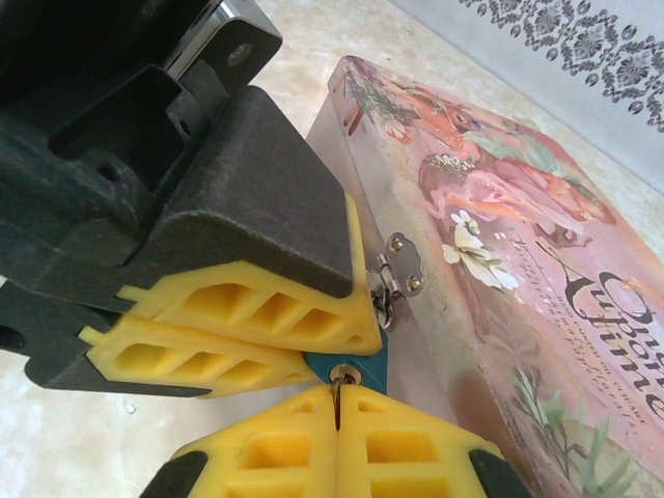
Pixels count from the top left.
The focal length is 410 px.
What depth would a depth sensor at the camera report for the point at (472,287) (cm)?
The point at (472,287) sits about 12.9 cm away.
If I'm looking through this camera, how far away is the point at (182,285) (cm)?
Approximately 6.3 cm.
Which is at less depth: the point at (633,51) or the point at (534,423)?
The point at (534,423) is the nearer one.
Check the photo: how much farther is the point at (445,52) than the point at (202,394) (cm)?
Estimated 44.7 cm.
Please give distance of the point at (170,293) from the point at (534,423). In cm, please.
approx 9.7 cm
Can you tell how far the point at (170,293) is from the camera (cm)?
6.4 cm from the camera.
